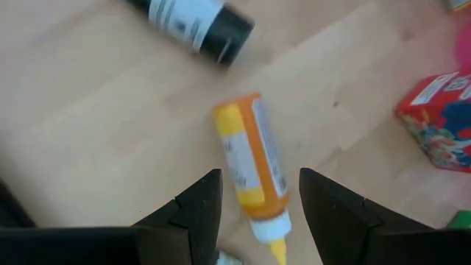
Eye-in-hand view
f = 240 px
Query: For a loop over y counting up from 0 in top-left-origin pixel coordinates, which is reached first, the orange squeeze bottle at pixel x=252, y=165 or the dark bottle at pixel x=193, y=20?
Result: the dark bottle
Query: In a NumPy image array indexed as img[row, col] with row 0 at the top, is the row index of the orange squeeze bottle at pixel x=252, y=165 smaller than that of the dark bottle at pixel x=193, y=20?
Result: no
